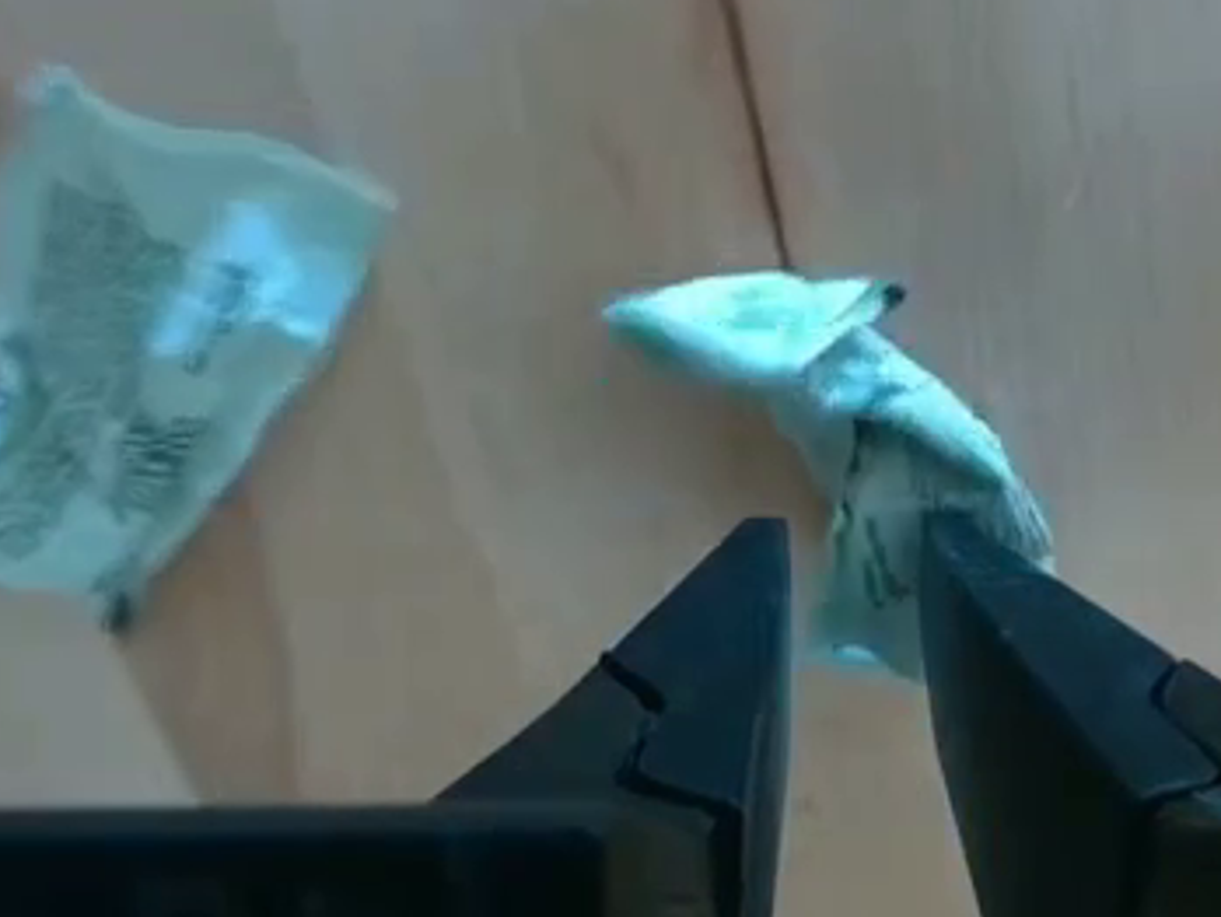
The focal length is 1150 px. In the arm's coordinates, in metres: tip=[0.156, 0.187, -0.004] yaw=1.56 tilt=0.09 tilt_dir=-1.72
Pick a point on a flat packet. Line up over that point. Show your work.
Flat packet: pixel (131, 393)
Spot straight below the gripper: (880, 560)
Offset right in the picture ≈ -0.072 m
Offset up in the picture ≈ 0.016 m
Picture right, in the arm's axes = (cos(yaw), sin(yaw)) = (cos(1.56), sin(1.56)) = (0.011, 1.000)
Picture up, in the arm's axes = (-sin(yaw), cos(yaw)) = (-1.000, 0.011)
Move = offset right * picture right + offset up * picture up = -0.072 * (0.011, 1.000) + 0.016 * (-1.000, 0.011) = (-0.017, -0.072) m
New position = tip + move = (0.156, 0.187) + (-0.017, -0.072) = (0.139, 0.115) m
Length of the move = sqrt((-0.017)^2 + (-0.072)^2) = 0.074 m
Lined up before moving (within 0.02 m)? 0.074 >= 0.02, so no
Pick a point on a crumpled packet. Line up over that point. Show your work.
Crumpled packet: pixel (848, 411)
Spot straight below the gripper: (880, 560)
Offset right in the picture ≈ -0.003 m
Offset up in the picture ≈ 0.017 m
Picture right, in the arm's axes = (cos(yaw), sin(yaw)) = (cos(1.56), sin(1.56)) = (0.011, 1.000)
Picture up, in the arm's axes = (-sin(yaw), cos(yaw)) = (-1.000, 0.011)
Move = offset right * picture right + offset up * picture up = -0.003 * (0.011, 1.000) + 0.017 * (-1.000, 0.011) = (-0.017, -0.003) m
New position = tip + move = (0.156, 0.187) + (-0.017, -0.003) = (0.139, 0.184) m
Length of the move = sqrt((-0.017)^2 + (-0.003)^2) = 0.017 m
Lined up before moving (within 0.02 m)? 0.017 < 0.02, so yes
